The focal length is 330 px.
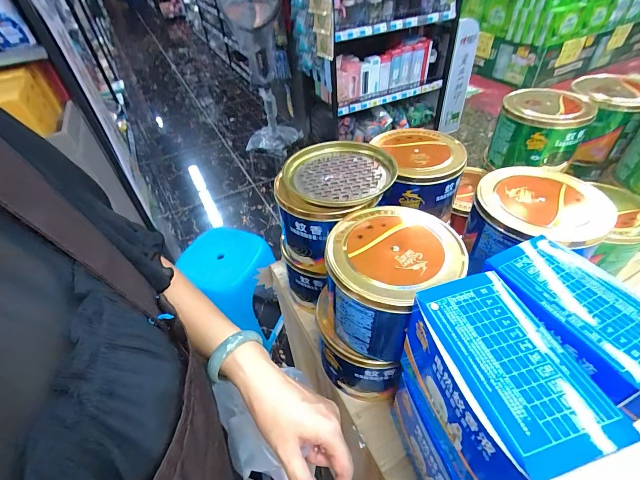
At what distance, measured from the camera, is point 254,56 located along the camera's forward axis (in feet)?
7.862

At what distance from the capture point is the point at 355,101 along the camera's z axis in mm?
2030

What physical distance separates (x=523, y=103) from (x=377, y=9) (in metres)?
1.386

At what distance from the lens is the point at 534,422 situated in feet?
0.631

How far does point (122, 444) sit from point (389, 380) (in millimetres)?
298

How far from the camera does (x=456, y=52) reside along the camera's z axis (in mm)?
1800

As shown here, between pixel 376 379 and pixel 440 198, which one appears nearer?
pixel 376 379

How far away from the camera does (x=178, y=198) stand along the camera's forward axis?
2315 mm

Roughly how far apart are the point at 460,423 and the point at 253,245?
1.067 meters

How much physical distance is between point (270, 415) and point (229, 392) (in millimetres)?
90

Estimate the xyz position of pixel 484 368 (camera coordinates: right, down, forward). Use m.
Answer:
(0.108, 0.085, 0.217)

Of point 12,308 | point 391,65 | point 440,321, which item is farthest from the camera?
point 391,65

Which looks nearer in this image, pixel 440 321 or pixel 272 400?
pixel 440 321

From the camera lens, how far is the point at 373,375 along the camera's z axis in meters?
0.379

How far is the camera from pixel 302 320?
528mm

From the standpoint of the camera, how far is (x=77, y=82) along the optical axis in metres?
1.477

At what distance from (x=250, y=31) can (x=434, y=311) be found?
101.04 inches

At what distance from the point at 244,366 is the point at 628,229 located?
55.7 centimetres

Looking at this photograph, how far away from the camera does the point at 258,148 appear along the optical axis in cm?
265.1

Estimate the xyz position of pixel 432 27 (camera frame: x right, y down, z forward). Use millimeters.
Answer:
(648, -1223, 1901)

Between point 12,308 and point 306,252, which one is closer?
point 12,308

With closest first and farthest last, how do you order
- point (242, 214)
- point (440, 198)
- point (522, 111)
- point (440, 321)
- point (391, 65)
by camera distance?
1. point (440, 321)
2. point (440, 198)
3. point (522, 111)
4. point (391, 65)
5. point (242, 214)

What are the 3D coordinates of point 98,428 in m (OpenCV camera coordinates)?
(-0.102, 0.087, 0.153)
